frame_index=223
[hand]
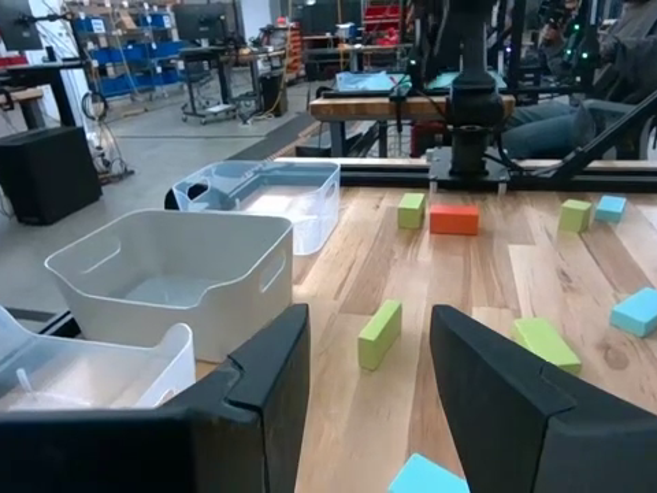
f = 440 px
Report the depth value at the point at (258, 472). About 6.1 cm.
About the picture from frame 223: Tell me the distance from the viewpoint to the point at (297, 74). About 538.0 cm.
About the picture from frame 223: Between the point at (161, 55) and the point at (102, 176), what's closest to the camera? The point at (102, 176).
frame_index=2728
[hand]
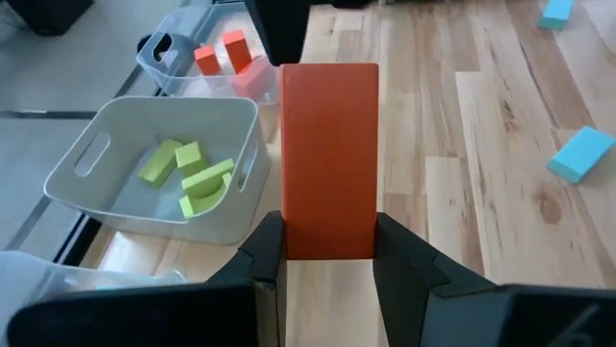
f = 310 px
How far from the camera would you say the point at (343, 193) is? About 9.5 cm.
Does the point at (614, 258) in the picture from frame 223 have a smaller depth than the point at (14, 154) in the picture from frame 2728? Yes.
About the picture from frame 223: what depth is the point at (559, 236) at About 53.5 cm.
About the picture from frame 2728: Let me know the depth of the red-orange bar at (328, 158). About 9.3 cm.
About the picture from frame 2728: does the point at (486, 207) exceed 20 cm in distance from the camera Yes.
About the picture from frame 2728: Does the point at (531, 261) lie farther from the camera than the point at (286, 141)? Yes.
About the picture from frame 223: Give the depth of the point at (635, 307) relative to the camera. About 36.8 cm.
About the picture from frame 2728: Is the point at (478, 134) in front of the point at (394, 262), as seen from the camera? No.
